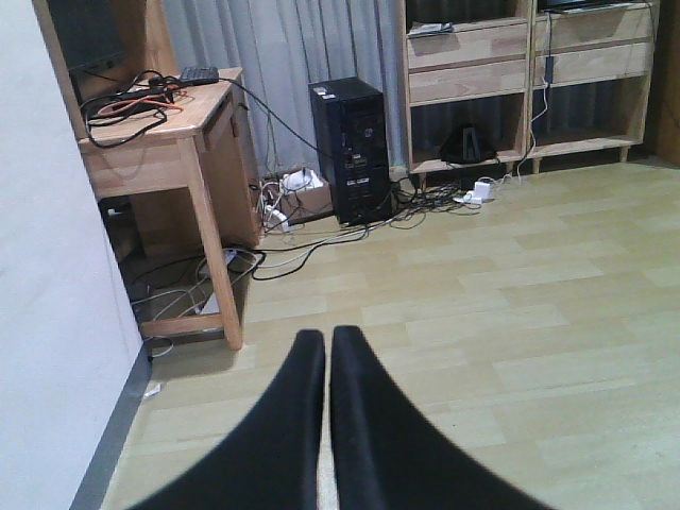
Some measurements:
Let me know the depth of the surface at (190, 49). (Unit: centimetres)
About 277.1 centimetres.
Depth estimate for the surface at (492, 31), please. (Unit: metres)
About 2.425 metres.
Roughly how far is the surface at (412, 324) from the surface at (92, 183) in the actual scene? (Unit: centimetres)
About 99.7 centimetres.
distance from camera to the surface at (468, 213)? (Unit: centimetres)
About 243.2 centimetres.
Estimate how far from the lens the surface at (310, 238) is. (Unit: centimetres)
About 238.5 centimetres.
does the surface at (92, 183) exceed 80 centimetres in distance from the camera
Yes.
